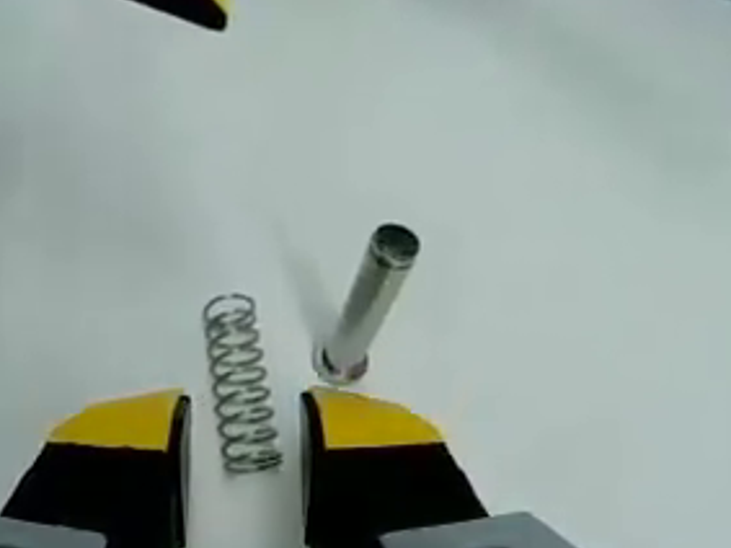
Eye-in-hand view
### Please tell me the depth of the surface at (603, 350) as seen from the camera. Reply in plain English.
The distance between the lens and the surface at (603, 350) is 19.4 centimetres.

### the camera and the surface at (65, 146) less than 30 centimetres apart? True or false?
True.

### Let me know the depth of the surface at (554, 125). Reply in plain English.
The range from the camera to the surface at (554, 125) is 29.0 centimetres.

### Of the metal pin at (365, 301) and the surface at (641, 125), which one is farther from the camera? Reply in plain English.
From the camera's viewpoint, the farther of the surface at (641, 125) and the metal pin at (365, 301) is the surface at (641, 125).

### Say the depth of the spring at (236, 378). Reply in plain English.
Measured from the camera, the spring at (236, 378) is 15.0 centimetres away.

